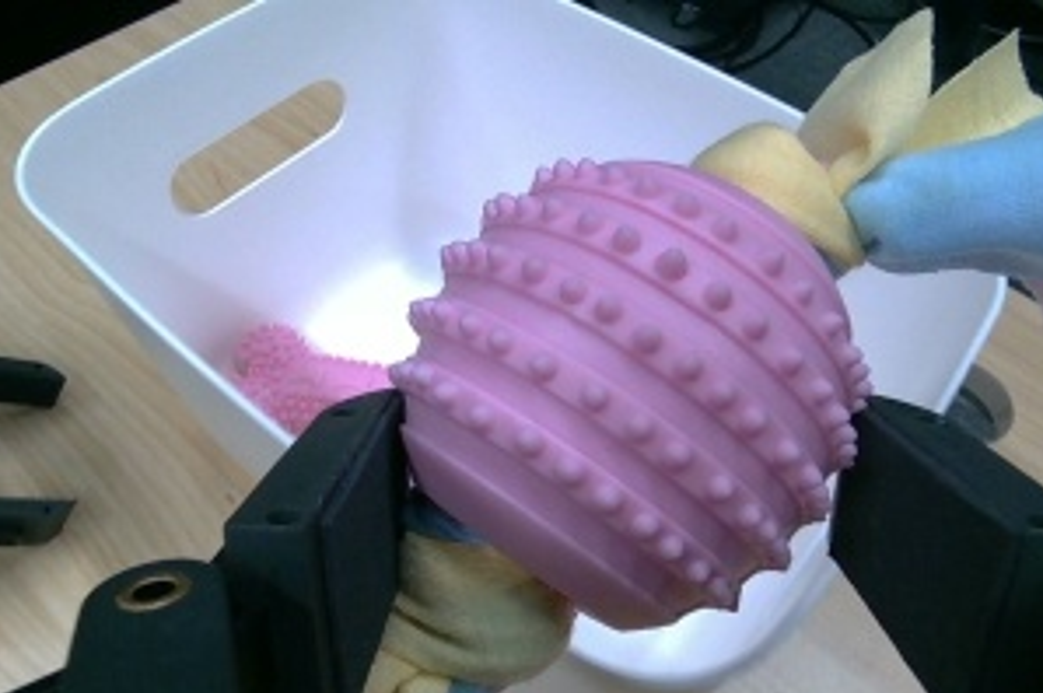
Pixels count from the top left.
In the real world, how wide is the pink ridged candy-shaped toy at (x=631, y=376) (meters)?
0.053
